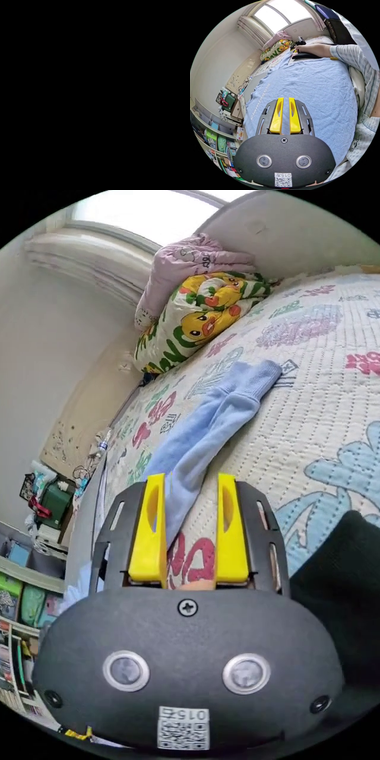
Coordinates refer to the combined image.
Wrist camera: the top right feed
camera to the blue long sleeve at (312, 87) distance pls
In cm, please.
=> 24 cm
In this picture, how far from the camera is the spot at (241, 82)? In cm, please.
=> 202 cm
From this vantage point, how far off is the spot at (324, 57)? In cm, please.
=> 29 cm
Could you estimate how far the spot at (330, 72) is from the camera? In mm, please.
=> 213 mm
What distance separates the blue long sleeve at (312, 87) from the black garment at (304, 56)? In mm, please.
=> 396 mm
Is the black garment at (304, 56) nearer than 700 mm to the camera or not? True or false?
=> true
